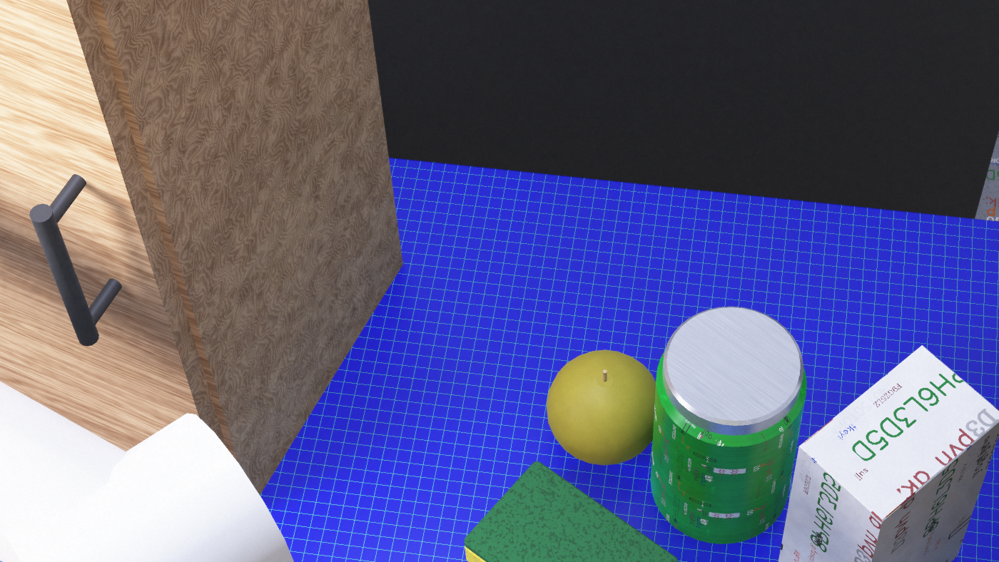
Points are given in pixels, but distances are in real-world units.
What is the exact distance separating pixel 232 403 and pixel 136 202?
22.3 centimetres

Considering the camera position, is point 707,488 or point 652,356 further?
point 652,356

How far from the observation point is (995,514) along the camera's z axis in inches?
49.02

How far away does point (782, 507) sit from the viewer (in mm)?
1238

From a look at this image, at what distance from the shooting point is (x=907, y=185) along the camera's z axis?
1892 millimetres

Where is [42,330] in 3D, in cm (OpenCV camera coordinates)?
(-26.2, 2.8, 115.5)

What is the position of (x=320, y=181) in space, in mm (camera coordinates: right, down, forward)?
(-105, -58, 1176)

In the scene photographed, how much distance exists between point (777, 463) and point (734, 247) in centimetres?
23.4

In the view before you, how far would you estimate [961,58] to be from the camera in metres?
1.73

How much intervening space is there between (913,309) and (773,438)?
0.24 metres

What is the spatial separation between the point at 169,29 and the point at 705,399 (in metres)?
0.38

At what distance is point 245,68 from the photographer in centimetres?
102.9

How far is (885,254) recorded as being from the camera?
135.6 centimetres

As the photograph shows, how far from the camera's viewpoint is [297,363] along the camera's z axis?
124.9 centimetres

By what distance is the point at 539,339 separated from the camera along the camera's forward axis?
1.33m

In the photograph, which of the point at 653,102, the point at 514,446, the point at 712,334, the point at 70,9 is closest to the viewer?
the point at 70,9

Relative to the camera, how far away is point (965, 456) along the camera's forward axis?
1.08m

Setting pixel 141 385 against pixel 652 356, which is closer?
pixel 141 385

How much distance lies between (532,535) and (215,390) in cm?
21.6

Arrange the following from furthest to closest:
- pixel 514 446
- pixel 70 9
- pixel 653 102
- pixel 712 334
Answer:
pixel 653 102, pixel 514 446, pixel 712 334, pixel 70 9

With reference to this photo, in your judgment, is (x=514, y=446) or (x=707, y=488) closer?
(x=707, y=488)

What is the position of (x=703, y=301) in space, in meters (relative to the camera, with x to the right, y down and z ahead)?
(0.136, 0.014, 1.340)

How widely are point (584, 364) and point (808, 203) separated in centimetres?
23.6
